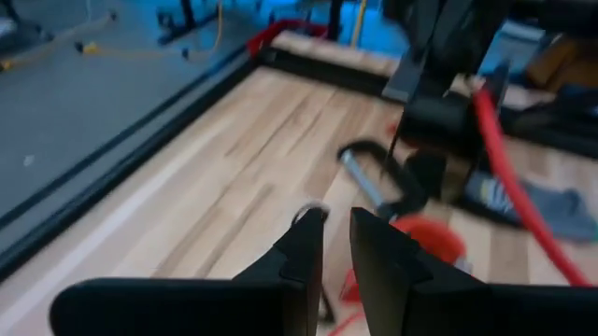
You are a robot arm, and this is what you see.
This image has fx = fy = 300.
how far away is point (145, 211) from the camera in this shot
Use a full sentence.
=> From the viewpoint of this photo, point (145, 211) is 40.3 cm away.
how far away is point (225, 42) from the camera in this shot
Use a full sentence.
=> From the viewpoint of this photo, point (225, 42) is 261.5 cm away.
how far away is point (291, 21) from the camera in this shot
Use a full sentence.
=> From the viewpoint of this photo, point (291, 21) is 245.0 cm away.
